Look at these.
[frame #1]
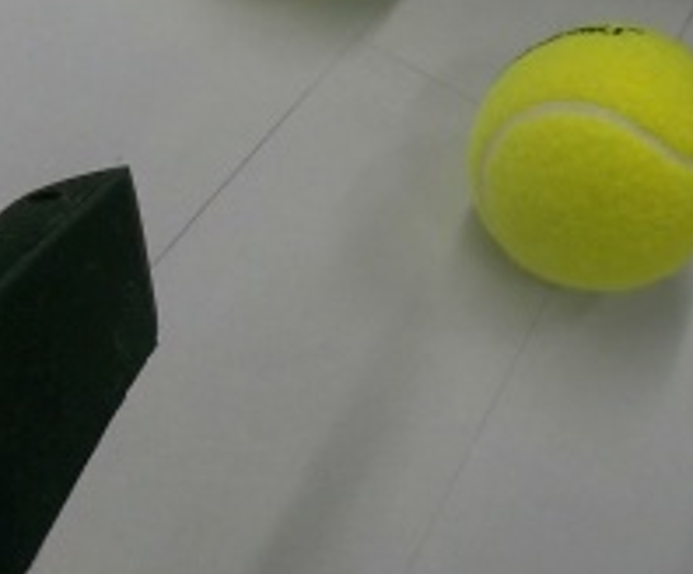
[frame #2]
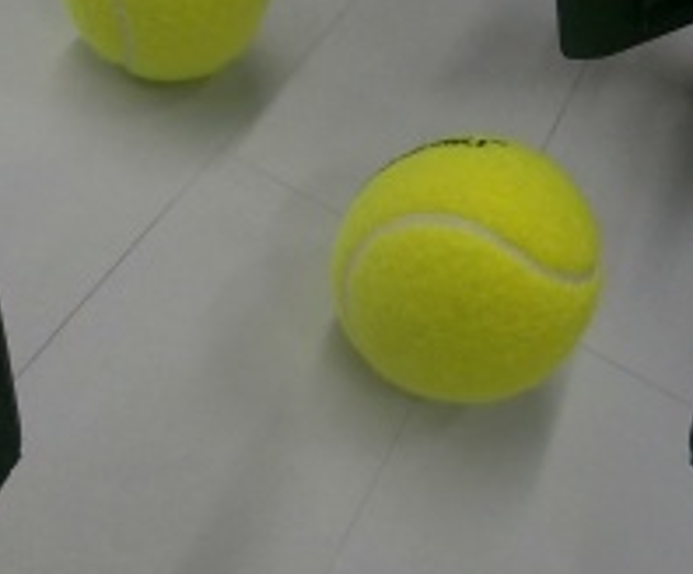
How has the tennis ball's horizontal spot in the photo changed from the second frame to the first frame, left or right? right
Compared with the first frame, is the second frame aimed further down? no
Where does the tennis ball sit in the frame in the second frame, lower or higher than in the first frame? lower
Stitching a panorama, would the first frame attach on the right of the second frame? no
